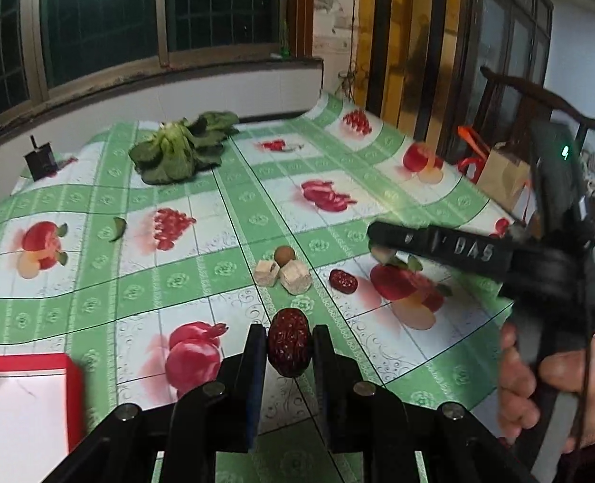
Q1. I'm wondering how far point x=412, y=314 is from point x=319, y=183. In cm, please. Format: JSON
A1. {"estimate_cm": 24.1}

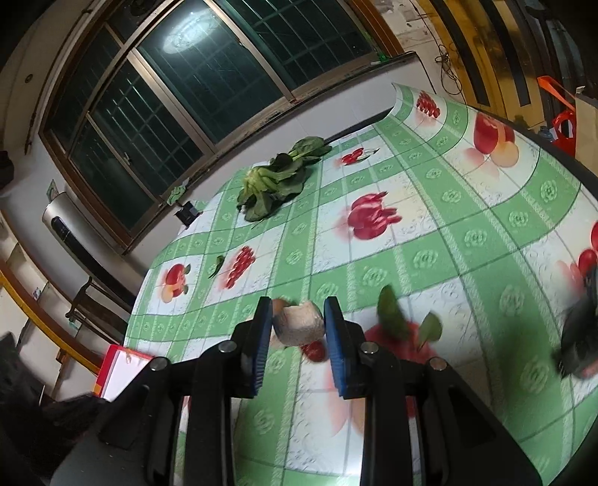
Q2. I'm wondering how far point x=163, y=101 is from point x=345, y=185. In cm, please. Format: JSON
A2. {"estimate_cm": 145.6}

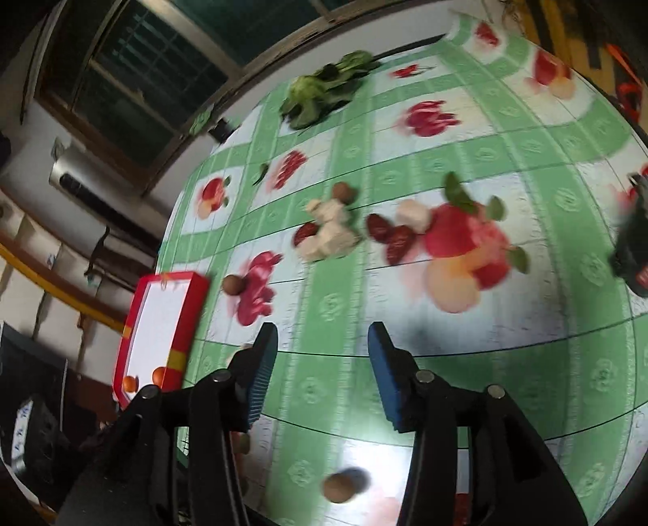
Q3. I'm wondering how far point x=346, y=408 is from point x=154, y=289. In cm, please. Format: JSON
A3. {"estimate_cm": 46.3}

